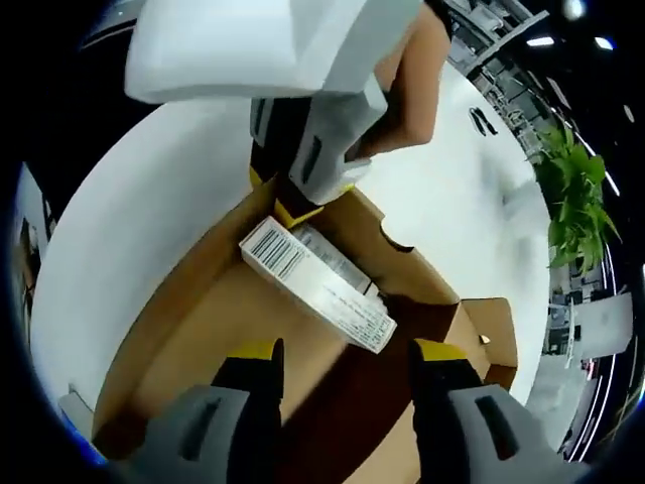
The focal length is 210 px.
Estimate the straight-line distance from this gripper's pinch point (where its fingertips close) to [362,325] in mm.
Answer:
8

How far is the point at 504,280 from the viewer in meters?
0.349

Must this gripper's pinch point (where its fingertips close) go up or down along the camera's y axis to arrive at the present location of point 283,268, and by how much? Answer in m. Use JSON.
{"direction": "up", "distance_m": 0.042}

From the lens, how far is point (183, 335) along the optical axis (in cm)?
13.4

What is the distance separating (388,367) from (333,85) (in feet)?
0.582

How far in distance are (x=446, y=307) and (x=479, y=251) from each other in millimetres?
247

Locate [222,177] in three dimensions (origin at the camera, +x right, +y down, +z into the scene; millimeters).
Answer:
(-116, -69, 182)

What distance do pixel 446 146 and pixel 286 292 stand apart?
1.390 feet

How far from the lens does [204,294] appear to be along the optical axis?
0.487 feet

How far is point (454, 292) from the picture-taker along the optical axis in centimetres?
14.0

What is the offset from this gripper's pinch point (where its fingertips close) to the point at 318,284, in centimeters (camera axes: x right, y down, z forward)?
(-2.3, -3.2, 0.1)

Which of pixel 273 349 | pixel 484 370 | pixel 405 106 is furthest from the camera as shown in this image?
pixel 484 370

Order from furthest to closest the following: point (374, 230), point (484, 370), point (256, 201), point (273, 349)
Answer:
point (484, 370), point (374, 230), point (256, 201), point (273, 349)

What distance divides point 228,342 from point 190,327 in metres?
0.036

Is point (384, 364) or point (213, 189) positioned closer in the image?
point (384, 364)

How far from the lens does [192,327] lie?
14.0 cm

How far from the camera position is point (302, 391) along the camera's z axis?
0.162 m

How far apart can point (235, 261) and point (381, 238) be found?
0.118m

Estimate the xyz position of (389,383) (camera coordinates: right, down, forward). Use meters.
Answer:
(0.039, 0.103, 0.132)

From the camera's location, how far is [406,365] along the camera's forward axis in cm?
13.5

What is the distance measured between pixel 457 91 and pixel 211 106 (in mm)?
886

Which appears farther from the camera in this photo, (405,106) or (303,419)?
(303,419)

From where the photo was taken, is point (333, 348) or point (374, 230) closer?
point (374, 230)

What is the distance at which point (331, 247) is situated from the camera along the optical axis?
17.5 cm

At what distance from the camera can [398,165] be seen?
283mm

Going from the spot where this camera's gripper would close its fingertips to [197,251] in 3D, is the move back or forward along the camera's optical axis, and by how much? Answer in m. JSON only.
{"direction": "back", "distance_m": 0.039}

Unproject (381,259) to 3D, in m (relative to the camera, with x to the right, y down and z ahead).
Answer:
(0.033, 0.010, 0.158)
